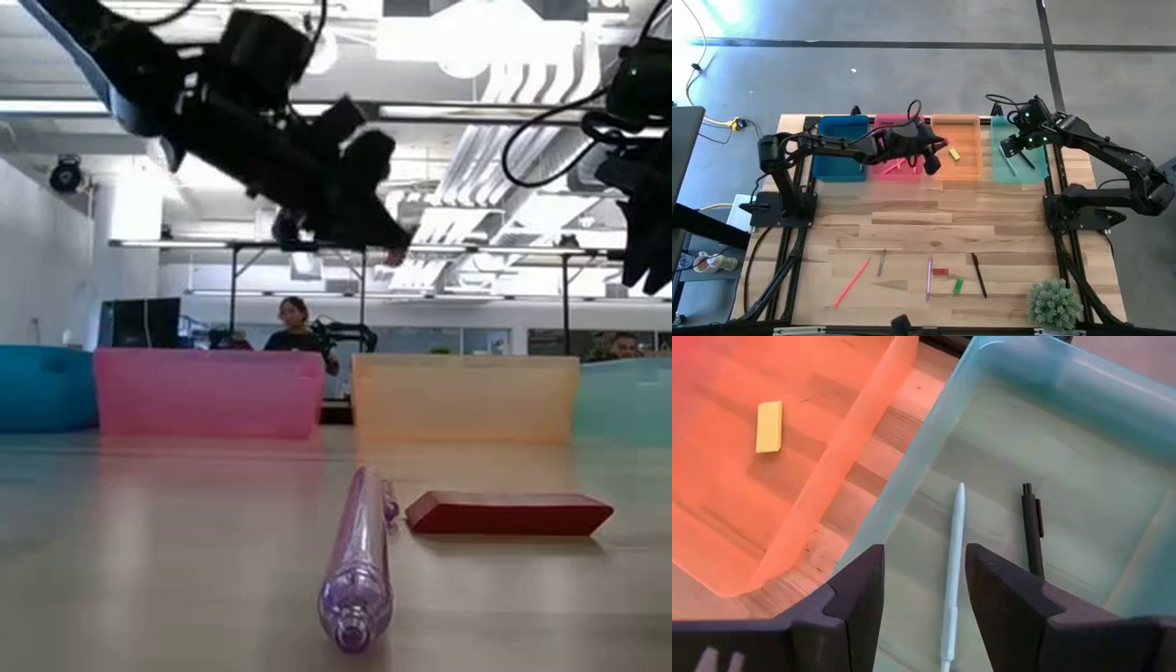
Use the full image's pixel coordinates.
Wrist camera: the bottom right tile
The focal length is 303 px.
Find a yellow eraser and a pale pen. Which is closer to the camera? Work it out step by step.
Yellow eraser: at (770, 427), depth ≈ 26.9 cm
Pale pen: at (953, 568), depth ≈ 23.9 cm
Comparison: 23.9 < 26.9
Closer: pale pen
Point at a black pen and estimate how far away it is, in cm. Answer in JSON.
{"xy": [1031, 527], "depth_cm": 23.3}
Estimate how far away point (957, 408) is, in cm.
25.4
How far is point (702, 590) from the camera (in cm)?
26.6
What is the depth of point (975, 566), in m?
0.092
